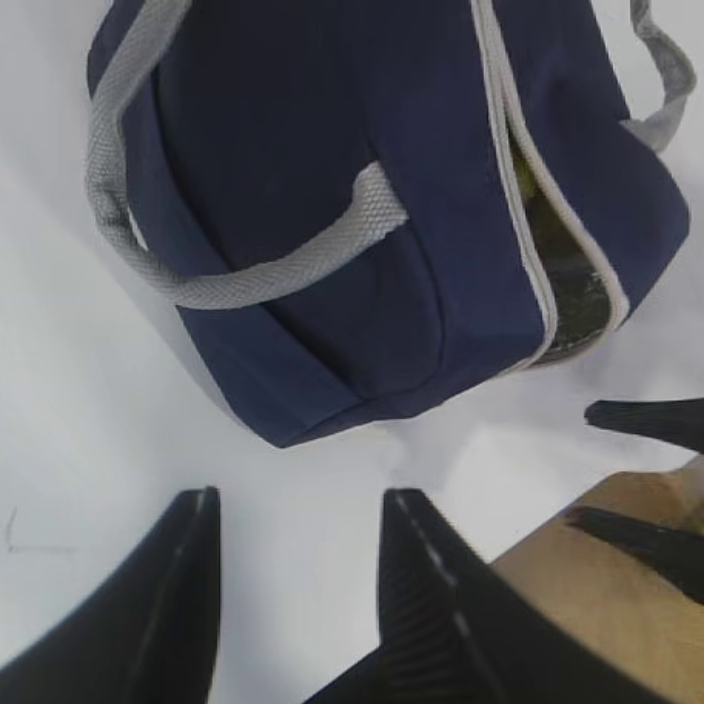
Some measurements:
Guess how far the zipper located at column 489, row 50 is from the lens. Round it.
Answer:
24 centimeters
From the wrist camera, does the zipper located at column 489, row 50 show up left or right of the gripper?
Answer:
right
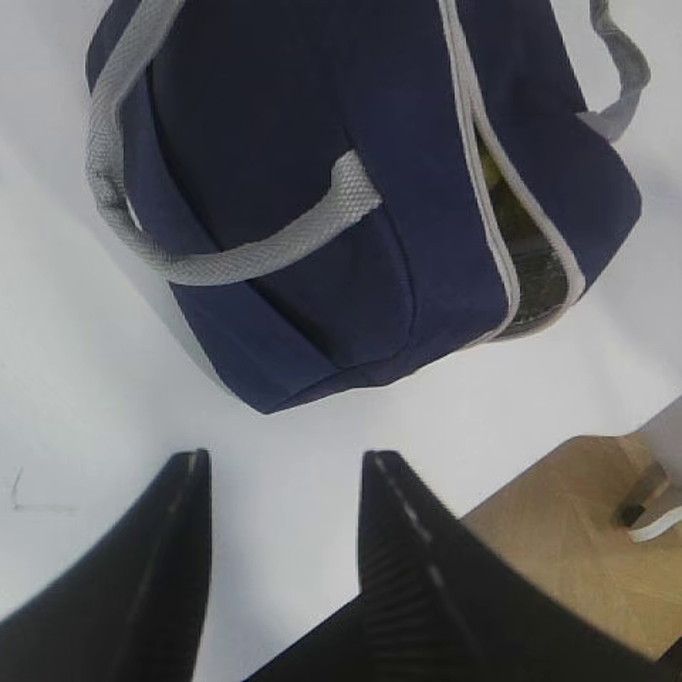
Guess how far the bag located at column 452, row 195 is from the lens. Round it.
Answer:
24 centimeters
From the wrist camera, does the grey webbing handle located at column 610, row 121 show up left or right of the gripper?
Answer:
right
